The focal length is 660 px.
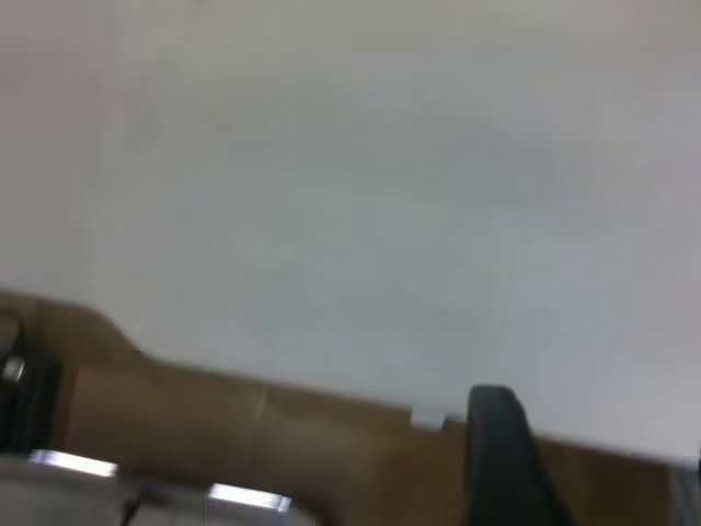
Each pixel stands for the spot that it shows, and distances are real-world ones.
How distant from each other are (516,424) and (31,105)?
1.467 feet

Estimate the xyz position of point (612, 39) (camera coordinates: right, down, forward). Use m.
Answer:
(0.190, -0.162, 0.477)

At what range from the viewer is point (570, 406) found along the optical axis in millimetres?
415

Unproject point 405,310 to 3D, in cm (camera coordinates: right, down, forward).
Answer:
(3.9, 2.7, 42.8)

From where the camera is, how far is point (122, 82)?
0.463 metres

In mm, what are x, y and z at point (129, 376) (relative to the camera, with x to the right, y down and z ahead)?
(-419, 211, 1307)

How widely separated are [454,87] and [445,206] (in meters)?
0.088

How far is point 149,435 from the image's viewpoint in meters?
1.289

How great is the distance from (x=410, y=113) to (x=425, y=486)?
3.148ft

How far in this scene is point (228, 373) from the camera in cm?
41.9

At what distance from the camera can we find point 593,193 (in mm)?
449

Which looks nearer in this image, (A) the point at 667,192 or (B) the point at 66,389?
(A) the point at 667,192

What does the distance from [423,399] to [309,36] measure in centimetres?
26.4

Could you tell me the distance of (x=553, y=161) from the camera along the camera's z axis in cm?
45.4

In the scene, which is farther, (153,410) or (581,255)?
(153,410)

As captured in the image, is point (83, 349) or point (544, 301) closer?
point (544, 301)

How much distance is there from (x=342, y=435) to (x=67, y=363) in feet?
1.818

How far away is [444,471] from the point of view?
1270 millimetres

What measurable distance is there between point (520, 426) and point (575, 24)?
17.49 inches

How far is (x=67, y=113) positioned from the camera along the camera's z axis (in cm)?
45.7

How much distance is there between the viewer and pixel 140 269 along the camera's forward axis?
43.2 centimetres
